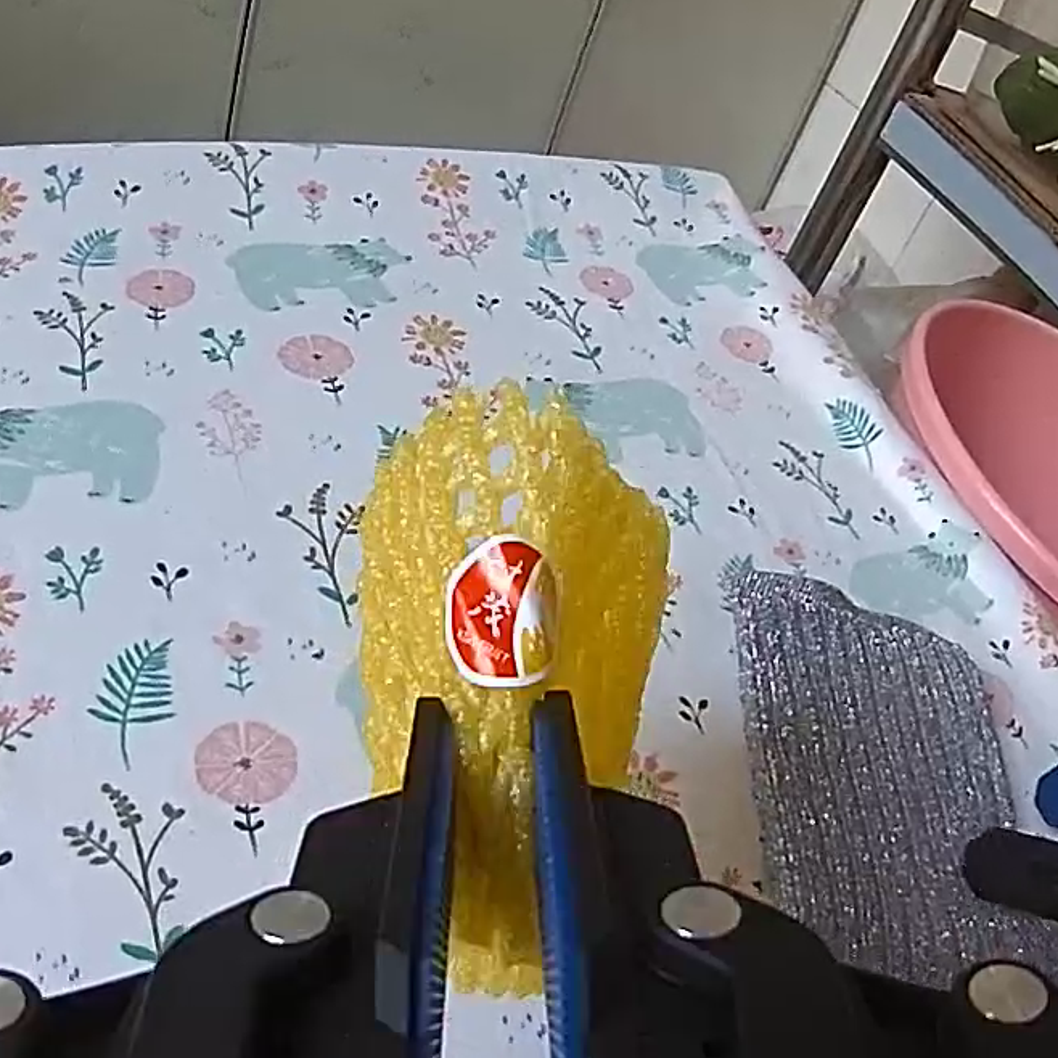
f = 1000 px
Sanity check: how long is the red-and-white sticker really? 1.9 cm
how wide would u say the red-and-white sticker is 1.3 cm
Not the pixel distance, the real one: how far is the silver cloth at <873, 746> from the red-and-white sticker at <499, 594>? 17.7 cm
